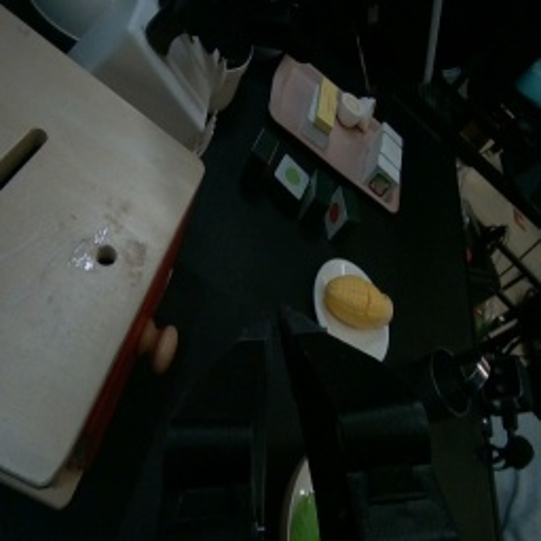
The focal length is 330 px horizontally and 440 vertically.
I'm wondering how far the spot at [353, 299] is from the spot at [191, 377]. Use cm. approx. 17.7 cm
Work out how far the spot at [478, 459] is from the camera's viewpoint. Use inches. approx. 16.5 in
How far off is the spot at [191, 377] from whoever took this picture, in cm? approx. 27.9 cm
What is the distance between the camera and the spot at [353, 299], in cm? approx. 35.2 cm
